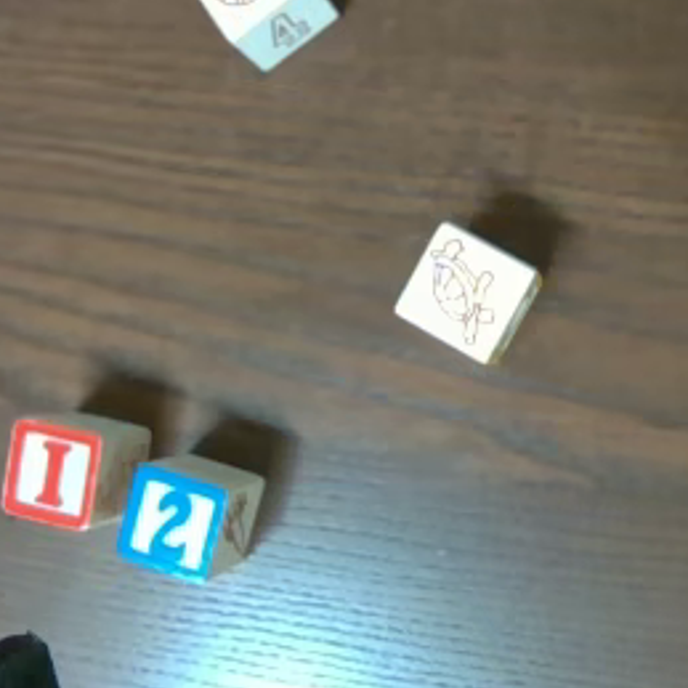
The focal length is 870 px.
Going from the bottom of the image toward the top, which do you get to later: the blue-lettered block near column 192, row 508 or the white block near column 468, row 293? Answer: the white block
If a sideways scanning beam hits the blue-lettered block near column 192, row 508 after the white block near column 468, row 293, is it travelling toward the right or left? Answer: left
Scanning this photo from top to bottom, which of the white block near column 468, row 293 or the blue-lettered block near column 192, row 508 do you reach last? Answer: the blue-lettered block
